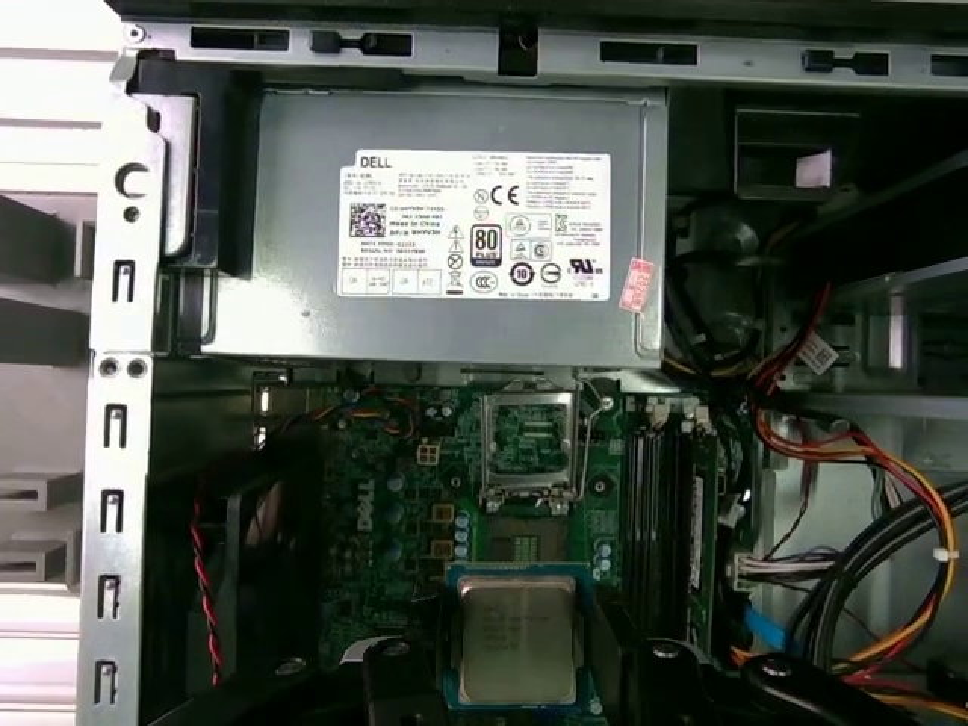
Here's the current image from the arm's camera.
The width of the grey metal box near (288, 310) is 3.1in.
